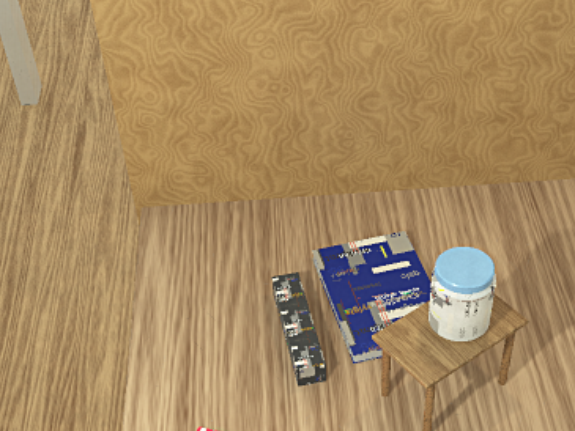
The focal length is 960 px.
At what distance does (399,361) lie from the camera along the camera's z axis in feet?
4.170

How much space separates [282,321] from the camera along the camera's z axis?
4.850 feet

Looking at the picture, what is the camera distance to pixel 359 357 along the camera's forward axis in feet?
4.719

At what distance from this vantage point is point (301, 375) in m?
1.397

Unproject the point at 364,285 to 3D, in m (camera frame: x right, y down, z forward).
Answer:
(0.124, 0.112, 1.537)

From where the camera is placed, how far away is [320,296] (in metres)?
1.550

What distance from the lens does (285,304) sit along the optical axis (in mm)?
1484

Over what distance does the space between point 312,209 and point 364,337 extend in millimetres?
329

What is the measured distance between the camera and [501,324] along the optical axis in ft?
4.295

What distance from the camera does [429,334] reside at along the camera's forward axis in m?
1.303

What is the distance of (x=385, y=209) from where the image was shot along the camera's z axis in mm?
1700

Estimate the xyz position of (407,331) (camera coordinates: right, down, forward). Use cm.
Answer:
(16.4, 15.8, 130.9)

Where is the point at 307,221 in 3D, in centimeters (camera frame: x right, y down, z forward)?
(3.6, 1.0, 168.8)
